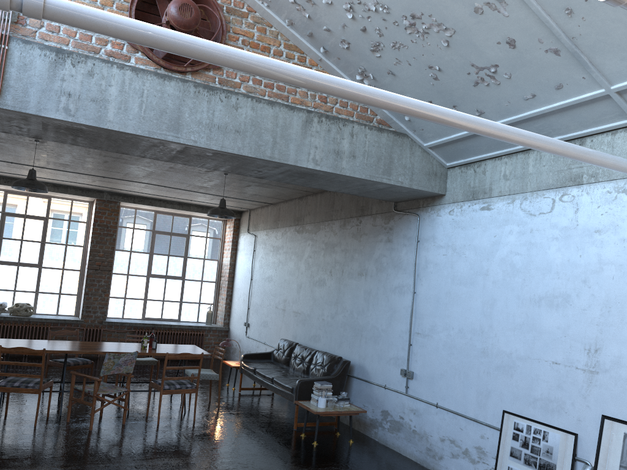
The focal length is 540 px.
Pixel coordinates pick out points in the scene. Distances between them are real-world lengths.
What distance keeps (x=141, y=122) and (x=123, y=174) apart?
17.8 feet

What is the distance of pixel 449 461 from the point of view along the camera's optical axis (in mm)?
6370

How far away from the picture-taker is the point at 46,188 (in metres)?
8.12

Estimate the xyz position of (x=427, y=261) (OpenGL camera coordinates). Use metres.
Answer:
(1.51, -0.35, -7.18)

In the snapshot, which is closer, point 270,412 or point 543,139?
point 543,139

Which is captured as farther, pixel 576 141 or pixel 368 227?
pixel 368 227

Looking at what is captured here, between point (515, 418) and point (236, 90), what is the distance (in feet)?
14.9

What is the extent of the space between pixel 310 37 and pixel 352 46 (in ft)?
1.75

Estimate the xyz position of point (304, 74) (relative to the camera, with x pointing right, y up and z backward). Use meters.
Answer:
(-0.05, 0.76, -2.58)

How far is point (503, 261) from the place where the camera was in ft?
19.7

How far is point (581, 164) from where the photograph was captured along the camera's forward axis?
5246 mm

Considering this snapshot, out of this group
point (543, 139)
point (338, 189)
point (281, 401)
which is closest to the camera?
point (543, 139)

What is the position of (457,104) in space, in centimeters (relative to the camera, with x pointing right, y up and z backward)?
(154, 140, -580)

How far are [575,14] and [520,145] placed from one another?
1.63 m

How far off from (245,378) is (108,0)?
27.3ft

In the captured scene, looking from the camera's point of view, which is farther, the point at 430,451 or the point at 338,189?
the point at 338,189

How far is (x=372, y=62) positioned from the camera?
5.88m

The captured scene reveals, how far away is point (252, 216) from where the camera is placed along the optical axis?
1363 centimetres

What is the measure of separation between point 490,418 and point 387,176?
298 centimetres

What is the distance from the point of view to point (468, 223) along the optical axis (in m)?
6.56

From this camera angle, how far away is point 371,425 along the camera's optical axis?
7.88 metres

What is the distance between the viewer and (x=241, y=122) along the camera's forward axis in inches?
229

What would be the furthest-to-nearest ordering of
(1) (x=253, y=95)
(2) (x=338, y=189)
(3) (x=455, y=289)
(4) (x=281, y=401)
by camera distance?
(4) (x=281, y=401)
(2) (x=338, y=189)
(3) (x=455, y=289)
(1) (x=253, y=95)
